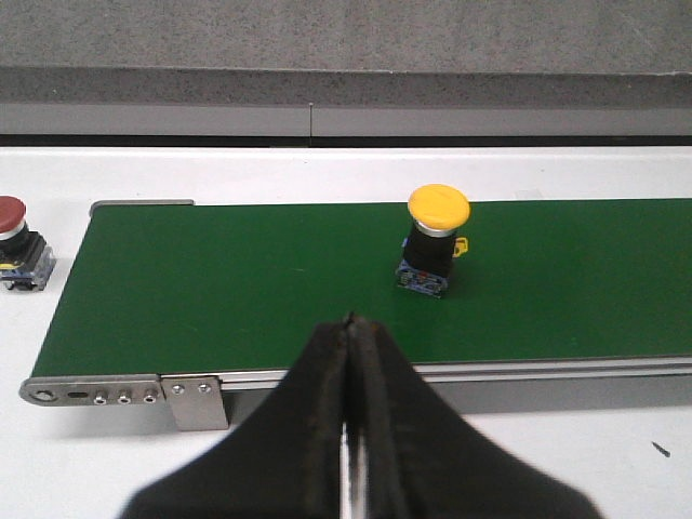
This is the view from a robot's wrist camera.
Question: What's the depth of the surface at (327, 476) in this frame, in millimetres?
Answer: 66

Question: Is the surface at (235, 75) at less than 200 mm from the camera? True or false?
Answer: False

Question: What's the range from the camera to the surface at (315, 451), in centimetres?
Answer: 6.9

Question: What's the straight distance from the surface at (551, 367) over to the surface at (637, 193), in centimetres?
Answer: 30.9

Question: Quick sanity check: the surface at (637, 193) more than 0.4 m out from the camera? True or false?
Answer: True

